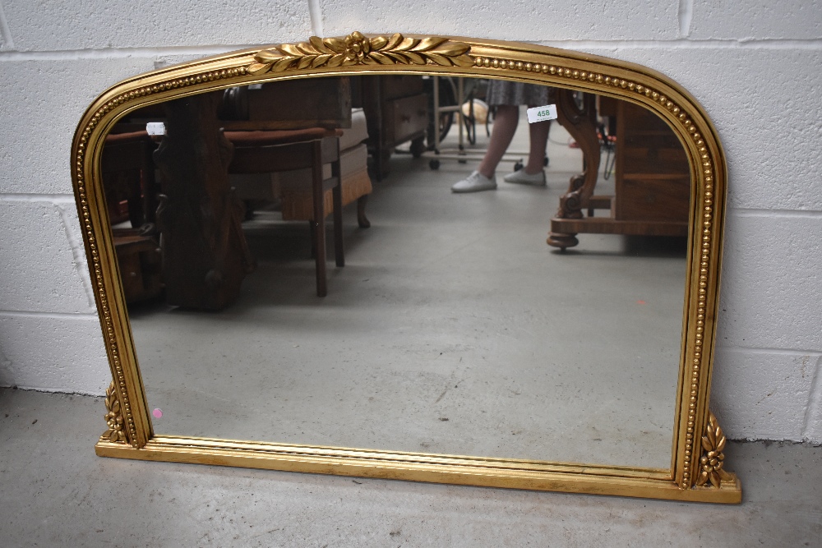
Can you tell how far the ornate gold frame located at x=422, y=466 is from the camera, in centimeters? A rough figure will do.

Its depth is about 198 cm.

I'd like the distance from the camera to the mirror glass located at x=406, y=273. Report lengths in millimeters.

Close to 1945 mm.

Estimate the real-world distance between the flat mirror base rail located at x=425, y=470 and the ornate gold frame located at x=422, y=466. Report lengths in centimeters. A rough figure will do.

About 1 cm, straight-line.

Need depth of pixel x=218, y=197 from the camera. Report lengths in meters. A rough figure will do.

It's roughly 1.95 m from the lens.

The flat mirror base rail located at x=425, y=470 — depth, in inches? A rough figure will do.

78 in, roughly.

